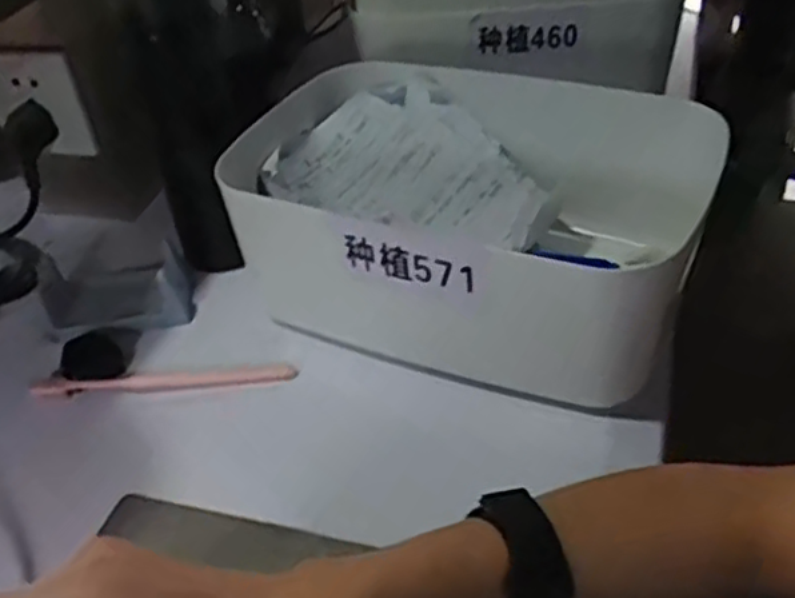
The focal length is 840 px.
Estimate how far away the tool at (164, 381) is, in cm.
56.0
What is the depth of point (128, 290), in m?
0.612
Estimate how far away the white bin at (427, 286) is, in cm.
58.4
